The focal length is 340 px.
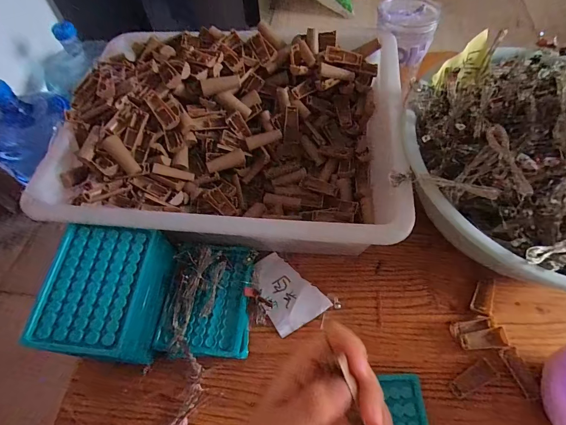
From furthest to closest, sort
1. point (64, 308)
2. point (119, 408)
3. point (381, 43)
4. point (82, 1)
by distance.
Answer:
point (82, 1), point (381, 43), point (119, 408), point (64, 308)

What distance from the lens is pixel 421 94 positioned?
0.386 m

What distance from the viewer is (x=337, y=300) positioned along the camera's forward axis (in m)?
0.415

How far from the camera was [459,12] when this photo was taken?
1.451 m

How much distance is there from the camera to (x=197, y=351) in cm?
37.1

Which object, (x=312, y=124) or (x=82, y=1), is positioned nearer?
(x=312, y=124)

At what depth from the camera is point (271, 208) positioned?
0.426 meters

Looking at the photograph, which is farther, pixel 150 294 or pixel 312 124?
pixel 312 124

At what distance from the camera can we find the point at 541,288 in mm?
399

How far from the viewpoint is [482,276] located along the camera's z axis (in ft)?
1.320

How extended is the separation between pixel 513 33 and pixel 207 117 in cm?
156.8

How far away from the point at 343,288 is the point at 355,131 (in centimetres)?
21.0

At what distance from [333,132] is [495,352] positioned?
0.323 m

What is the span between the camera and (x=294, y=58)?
0.454 meters

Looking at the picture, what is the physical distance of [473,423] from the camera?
33.8cm

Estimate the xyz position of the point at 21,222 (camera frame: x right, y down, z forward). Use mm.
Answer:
(-781, 28, 1012)

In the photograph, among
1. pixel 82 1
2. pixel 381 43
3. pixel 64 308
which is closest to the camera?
pixel 64 308

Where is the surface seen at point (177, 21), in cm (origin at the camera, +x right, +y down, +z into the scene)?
(-37.7, -67.9, 120.7)

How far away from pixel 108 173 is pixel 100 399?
0.245 metres

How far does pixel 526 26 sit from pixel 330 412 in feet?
5.858

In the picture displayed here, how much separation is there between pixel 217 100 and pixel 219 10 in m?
1.070

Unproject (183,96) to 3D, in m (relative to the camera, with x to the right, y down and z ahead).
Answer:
(-0.126, -0.147, 0.428)
